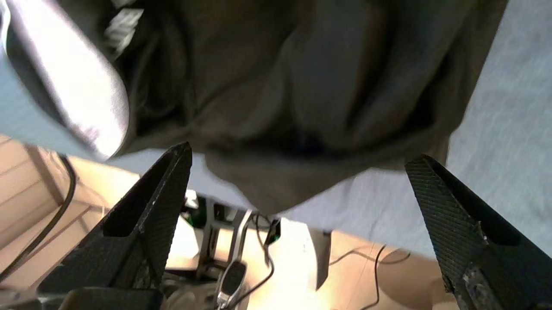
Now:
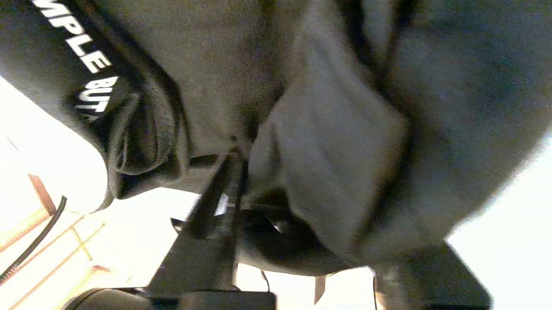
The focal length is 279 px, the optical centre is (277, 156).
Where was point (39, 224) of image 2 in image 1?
[47, 215]
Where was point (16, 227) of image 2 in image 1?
[25, 218]
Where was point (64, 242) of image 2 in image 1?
[72, 233]
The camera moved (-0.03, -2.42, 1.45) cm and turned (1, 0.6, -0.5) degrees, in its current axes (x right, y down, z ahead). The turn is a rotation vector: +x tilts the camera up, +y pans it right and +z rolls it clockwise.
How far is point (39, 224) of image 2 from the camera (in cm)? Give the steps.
Same point in image 1: (47, 215)
Lens distortion: small
With the camera's turn undone = (47, 215) rotated by (-1, -0.6, 0.5) degrees = (41, 219)
Shift in y = 219 - 224 = -5 px, too small to triangulate
Depth by eye ≈ 140.3 cm
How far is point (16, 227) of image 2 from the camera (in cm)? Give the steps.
Same point in image 1: (25, 218)
Lens distortion: small
With the camera's turn undone = (25, 218) rotated by (-1, -0.6, 0.5) degrees = (18, 222)
Shift in y = 222 - 227 = -5 px, too small to triangulate
Depth by eye ≈ 131.3 cm
